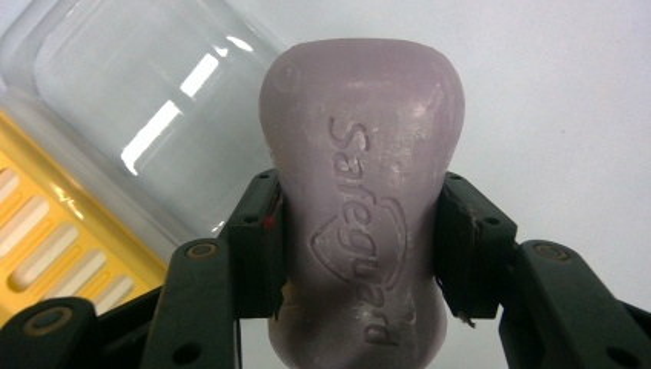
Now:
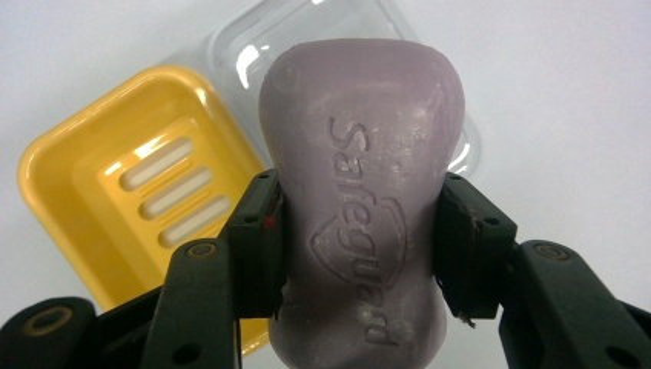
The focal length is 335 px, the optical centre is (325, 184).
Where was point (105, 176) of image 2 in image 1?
out of view
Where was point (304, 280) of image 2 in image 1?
on the gripper
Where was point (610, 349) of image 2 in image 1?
on the gripper
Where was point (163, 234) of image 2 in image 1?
[13, 280]
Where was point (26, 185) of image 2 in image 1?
out of view
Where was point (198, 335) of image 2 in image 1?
on the gripper
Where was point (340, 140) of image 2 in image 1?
moved
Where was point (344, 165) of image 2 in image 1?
moved
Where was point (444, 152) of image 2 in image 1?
on the gripper
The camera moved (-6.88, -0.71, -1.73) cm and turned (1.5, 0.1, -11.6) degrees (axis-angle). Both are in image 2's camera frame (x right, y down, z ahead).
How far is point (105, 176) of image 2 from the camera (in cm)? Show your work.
Match in image 1: out of view, so can't triangulate
Depth by eye ≈ 16.5 cm
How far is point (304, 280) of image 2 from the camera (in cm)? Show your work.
Match in image 1: it moves with the camera, so can't triangulate
Depth by eye ≈ 7.6 cm
